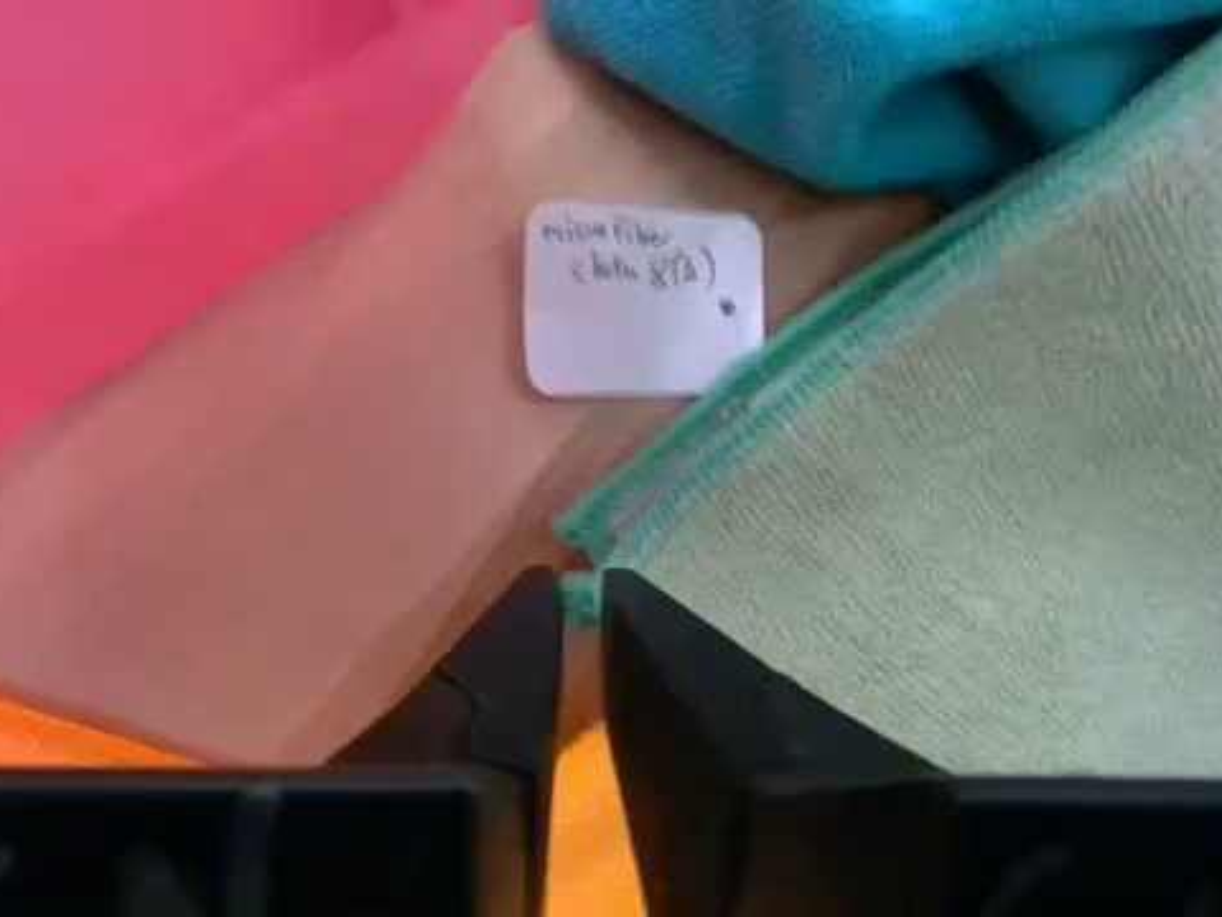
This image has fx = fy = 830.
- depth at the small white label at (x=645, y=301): 6.5 in
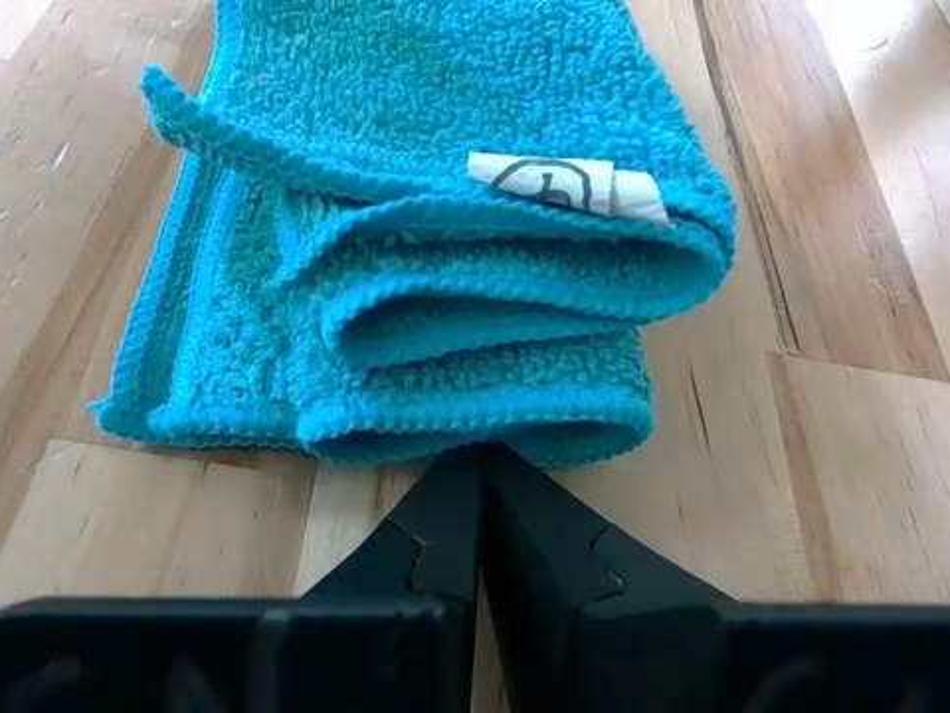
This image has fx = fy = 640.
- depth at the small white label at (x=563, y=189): 3.3 in
